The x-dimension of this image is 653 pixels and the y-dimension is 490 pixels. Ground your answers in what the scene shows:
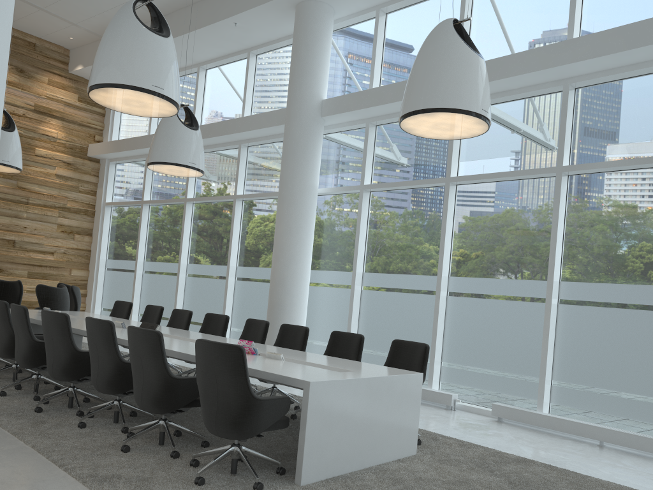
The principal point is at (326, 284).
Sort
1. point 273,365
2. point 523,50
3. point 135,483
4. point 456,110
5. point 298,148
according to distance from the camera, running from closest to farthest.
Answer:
point 135,483, point 273,365, point 456,110, point 523,50, point 298,148

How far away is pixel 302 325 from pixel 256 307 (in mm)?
1834

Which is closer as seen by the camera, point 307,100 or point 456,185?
point 456,185

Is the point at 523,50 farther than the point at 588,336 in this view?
Yes

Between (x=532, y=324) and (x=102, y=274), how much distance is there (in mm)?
10775

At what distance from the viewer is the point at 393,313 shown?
8.70 metres

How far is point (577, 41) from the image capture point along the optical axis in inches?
256

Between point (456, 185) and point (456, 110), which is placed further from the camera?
point (456, 185)

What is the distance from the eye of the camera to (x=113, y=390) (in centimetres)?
493

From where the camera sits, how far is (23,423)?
16.1 ft

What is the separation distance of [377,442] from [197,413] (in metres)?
2.19

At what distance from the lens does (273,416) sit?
391 cm

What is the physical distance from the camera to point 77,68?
13.3 m

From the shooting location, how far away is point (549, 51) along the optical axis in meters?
6.74

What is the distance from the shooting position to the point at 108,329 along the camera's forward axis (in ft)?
15.9

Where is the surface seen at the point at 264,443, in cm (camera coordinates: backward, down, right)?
(-497, 139, -55)

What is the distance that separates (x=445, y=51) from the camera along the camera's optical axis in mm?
5168

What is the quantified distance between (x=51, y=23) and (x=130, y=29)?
28.5ft

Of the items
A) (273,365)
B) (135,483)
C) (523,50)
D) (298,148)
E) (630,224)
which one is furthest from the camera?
(298,148)

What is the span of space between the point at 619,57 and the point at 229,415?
5.73m

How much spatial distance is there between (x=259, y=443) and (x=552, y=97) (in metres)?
5.62

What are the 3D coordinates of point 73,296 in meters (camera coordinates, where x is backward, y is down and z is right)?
(-10.82, 0.24, -4.85)

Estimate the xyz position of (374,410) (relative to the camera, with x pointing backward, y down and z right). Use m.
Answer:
(-4.55, 1.02, 0.39)
